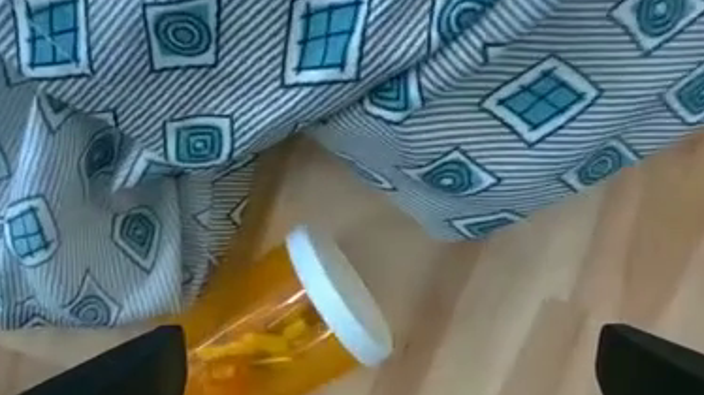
the orange pill bottle located at 270,343 lateral position vs fingertips ... left 1.1 inches
approach-axis distance from the gripper tips to the orange pill bottle located at 270,343 ... 1.9 inches
